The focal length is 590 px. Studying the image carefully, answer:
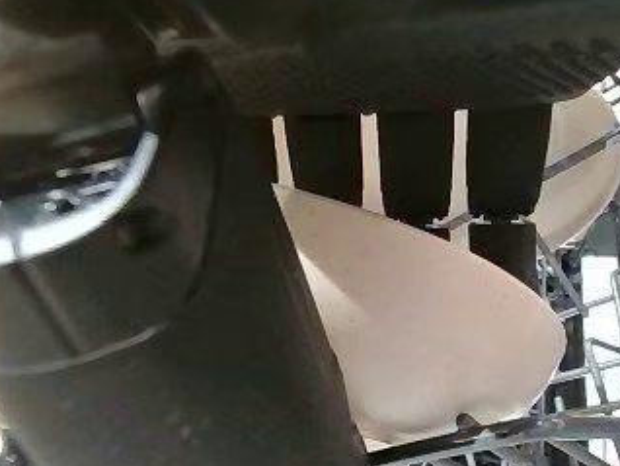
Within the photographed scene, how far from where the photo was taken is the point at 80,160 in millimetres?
57

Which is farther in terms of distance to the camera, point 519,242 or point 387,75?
point 519,242

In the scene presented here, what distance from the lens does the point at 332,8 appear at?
5.3 cm

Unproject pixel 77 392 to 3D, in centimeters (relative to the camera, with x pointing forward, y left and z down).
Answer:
(6.1, 2.4, 1.6)

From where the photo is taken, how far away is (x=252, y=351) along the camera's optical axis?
0.208ft

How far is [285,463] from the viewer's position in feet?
0.232

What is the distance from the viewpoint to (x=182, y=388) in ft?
0.202

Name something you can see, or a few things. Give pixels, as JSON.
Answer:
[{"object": "plate", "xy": [433, 328]}]

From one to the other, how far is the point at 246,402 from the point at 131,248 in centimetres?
2.2

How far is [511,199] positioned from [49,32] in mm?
97

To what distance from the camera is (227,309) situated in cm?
6.1

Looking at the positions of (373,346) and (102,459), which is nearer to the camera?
(102,459)

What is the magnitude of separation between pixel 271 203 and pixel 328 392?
27 millimetres

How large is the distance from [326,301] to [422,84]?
42 mm

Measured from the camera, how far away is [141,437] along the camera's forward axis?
0.064m

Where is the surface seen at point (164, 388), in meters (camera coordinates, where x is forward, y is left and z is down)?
(0.061, 0.015, 0.016)

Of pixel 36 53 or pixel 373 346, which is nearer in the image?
pixel 36 53

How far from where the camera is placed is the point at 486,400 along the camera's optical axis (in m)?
0.112
